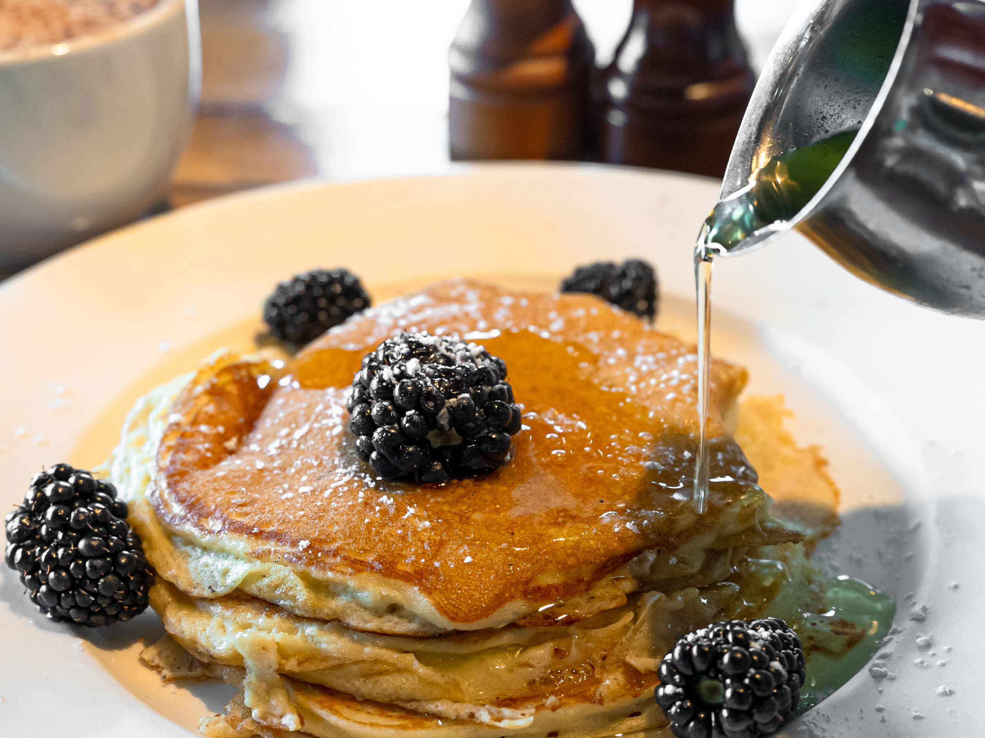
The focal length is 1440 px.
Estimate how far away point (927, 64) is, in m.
0.171
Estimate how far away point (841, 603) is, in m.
0.229
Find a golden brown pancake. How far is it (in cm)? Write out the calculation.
Pixel: (454, 532)
Edges: (122, 486), (751, 486)
Size in pixels = 751 − 122 = 629 px
True size ≈ 9.8 cm
Depth = focal length × true size ÷ size in pixels = 1440 × 9.8 ÷ 629 = 22.4 cm
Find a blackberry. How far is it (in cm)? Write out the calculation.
Pixel: (432, 408)
Edges: (348, 398), (521, 422)
Size in pixels = √((521 − 348)² + (422 − 398)²) = 175 px
True size ≈ 2.6 cm
Depth = focal length × true size ÷ size in pixels = 1440 × 2.6 ÷ 175 = 21.4 cm
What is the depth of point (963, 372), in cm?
25.9
